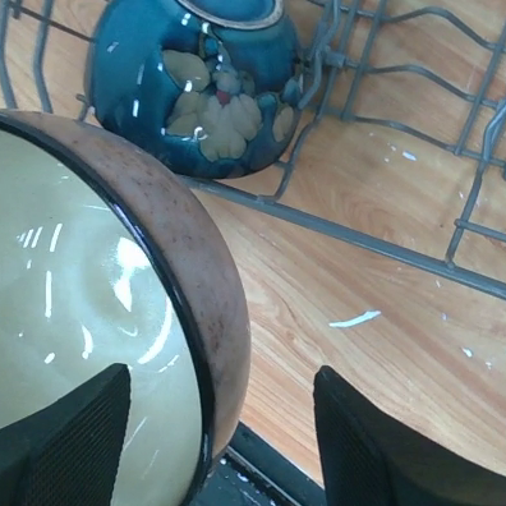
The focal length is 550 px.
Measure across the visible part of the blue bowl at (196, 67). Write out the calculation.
Real size ≈ 10.9 cm
Edge pixels: (87, 89), (302, 89)
Size in pixels = 302 − 87 = 215 px
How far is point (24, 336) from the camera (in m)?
0.195
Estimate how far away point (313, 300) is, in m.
0.366
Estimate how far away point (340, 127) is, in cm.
34.1
